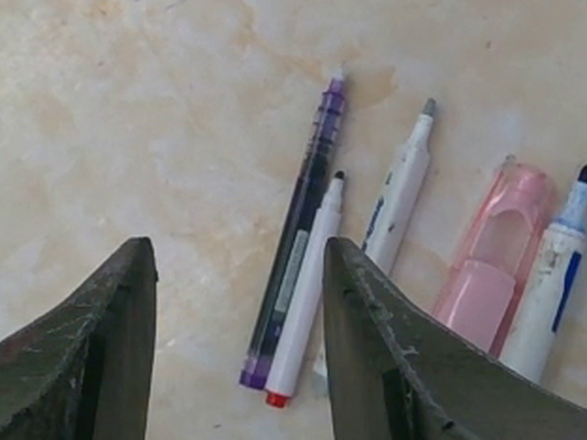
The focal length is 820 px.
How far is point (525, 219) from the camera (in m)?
0.28
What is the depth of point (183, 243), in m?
0.31
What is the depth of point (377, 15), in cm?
31.3
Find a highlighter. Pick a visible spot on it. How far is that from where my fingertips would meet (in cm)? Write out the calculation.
Where the fingertips would meet: pixel (240, 259), depth: about 14.9 cm
Highlighter: pixel (497, 249), depth: about 28.4 cm
Ahead = object depth - fingertip depth = 28.4 - 14.9 = 13.5 cm
Right of the fingertips: about 8.6 cm
Down from the fingertips: about 1.5 cm
Total distance = sqrt(ahead^2 + right^2 + down^2) = sqrt(13.5^2 + 8.6^2 + 1.5^2) = 16.1 cm
